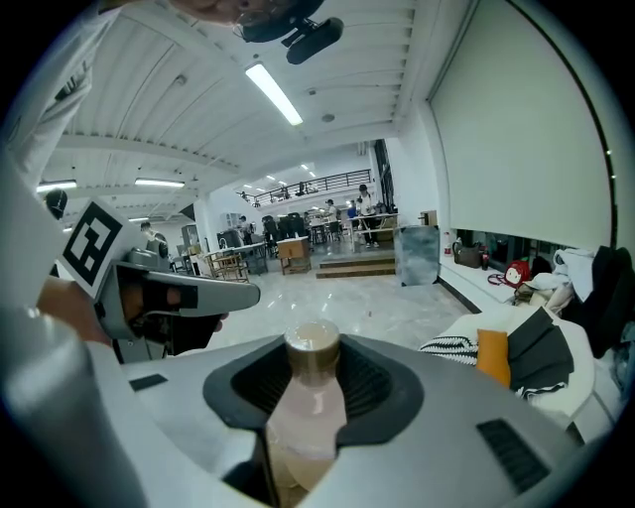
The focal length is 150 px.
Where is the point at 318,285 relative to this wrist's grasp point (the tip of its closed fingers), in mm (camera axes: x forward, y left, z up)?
(2268, -20, -382)

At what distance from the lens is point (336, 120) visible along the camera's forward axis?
7.005ft

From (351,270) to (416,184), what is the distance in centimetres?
184.5

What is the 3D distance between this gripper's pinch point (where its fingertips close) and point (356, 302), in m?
1.72

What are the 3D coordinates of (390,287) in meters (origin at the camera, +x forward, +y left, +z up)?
(1.904, -0.980, -0.395)

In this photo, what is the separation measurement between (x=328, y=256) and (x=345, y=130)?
8.769 ft

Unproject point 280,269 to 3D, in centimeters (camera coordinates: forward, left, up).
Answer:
(360.5, 92.9, -27.6)

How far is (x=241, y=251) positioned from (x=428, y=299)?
12.273 ft

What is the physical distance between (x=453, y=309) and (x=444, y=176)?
1551 millimetres

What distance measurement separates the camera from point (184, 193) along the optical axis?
3303 millimetres

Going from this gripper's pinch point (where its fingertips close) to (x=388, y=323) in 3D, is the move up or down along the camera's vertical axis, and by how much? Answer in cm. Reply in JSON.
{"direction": "down", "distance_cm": 53.4}

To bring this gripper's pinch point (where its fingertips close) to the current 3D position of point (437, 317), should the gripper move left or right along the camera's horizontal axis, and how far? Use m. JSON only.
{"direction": "right", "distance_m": 1.100}

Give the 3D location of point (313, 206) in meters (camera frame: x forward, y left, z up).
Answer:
(4.860, 0.173, 1.718)

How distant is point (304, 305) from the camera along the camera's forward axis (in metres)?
1.82

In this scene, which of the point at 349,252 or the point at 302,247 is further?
the point at 349,252

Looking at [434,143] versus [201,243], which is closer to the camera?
[434,143]

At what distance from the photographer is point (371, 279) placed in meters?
2.28

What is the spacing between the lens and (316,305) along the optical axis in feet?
5.83

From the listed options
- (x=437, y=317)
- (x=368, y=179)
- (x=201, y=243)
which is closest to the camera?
(x=437, y=317)

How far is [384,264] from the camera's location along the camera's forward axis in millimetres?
2578

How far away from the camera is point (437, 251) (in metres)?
1.63

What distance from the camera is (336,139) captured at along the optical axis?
255.6cm

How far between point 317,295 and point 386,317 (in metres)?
0.99

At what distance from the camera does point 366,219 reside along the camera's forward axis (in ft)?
10.59

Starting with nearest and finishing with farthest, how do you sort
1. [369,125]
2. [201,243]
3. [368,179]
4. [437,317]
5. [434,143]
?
[437,317]
[434,143]
[369,125]
[201,243]
[368,179]

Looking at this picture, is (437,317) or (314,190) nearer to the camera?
(437,317)

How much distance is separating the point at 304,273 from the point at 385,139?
3.98 meters
